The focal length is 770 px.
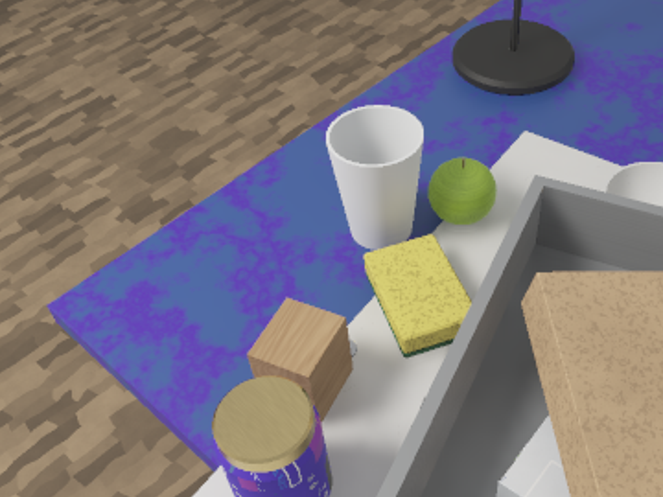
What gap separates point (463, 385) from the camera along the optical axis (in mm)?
573

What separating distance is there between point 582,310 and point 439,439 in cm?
13.8

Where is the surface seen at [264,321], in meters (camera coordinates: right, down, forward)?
(-0.058, 0.064, 0.678)

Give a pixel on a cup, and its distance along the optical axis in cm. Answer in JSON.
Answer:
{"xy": [376, 186], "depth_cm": 65.3}

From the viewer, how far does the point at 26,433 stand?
134.6 cm

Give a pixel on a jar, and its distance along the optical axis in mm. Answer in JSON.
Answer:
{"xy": [273, 451], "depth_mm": 474}

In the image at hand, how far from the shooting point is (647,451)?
0.472 metres

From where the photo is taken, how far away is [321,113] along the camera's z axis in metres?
1.900

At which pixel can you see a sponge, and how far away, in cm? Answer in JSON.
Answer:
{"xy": [417, 293], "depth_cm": 64.5}

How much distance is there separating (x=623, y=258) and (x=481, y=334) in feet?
0.573

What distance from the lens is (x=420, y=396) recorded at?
60.6 centimetres

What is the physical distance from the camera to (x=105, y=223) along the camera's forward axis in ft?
5.566

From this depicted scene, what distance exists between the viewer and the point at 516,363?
61.5 cm

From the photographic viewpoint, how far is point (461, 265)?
69.8cm

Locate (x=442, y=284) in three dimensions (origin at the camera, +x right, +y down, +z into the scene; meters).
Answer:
(0.095, 0.031, 0.649)
